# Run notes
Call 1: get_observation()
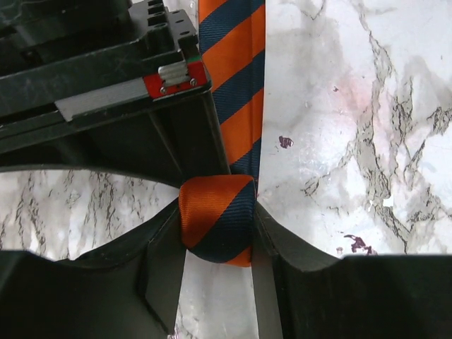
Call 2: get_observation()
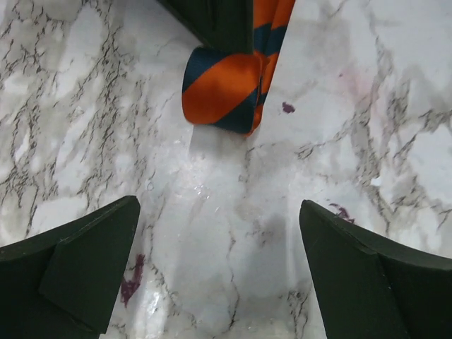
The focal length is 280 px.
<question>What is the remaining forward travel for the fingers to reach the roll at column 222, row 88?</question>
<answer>The forward offset of the roll at column 222, row 88 from the gripper's fingertips along the tool axis is 2 inches.</answer>
